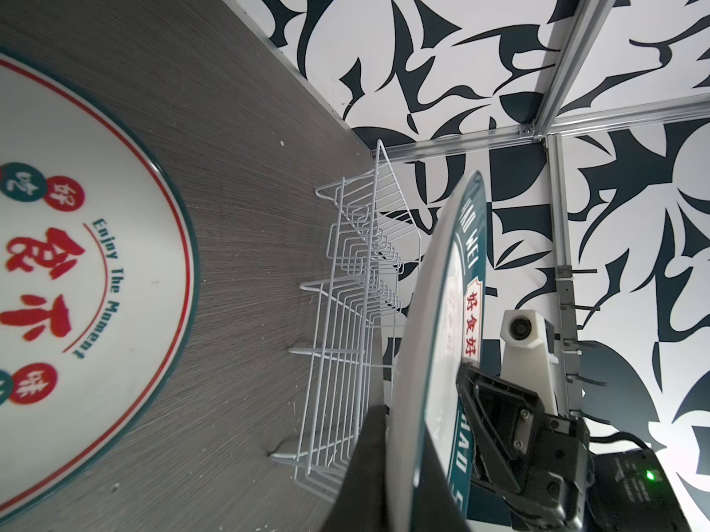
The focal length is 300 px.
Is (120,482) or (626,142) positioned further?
(626,142)

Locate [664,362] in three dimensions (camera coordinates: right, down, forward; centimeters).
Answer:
(67.7, 19.9, 57.8)

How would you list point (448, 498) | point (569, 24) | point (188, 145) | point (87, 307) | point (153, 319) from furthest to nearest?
point (569, 24) > point (188, 145) > point (153, 319) > point (87, 307) > point (448, 498)

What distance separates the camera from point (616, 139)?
2.001 feet

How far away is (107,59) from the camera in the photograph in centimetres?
22.7

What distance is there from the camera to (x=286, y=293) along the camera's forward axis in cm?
40.7

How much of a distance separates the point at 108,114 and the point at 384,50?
39.3 cm

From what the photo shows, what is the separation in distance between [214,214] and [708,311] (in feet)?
3.050

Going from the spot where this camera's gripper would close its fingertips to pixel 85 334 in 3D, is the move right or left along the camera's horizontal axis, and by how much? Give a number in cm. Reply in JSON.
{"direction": "left", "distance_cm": 16.9}

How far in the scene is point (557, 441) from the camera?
0.202 metres

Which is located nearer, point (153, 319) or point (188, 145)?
point (153, 319)

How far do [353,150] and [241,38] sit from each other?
32.2cm

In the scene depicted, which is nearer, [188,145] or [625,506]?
[625,506]

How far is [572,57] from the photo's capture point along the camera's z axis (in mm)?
400

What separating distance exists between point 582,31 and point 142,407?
0.592m

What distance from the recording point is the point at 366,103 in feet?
1.931

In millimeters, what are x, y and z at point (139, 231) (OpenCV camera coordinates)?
(-146, -23, 224)

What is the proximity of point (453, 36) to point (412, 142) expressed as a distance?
34.9 cm

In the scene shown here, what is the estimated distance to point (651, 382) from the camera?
0.587 metres

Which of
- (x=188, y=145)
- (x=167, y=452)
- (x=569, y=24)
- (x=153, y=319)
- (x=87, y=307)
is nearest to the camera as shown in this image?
(x=87, y=307)

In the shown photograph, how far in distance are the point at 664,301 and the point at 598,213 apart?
0.225 meters

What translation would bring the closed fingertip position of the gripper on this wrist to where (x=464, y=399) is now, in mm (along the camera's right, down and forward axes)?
(63, 35, 98)

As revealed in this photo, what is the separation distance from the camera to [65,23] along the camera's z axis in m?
0.207

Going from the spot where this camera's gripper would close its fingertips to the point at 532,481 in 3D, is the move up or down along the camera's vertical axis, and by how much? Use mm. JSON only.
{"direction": "down", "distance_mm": 85}

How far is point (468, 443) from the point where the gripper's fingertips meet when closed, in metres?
0.138

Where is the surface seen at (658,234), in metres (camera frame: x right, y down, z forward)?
(0.675, -0.064, 0.581)

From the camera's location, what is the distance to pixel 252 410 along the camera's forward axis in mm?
343
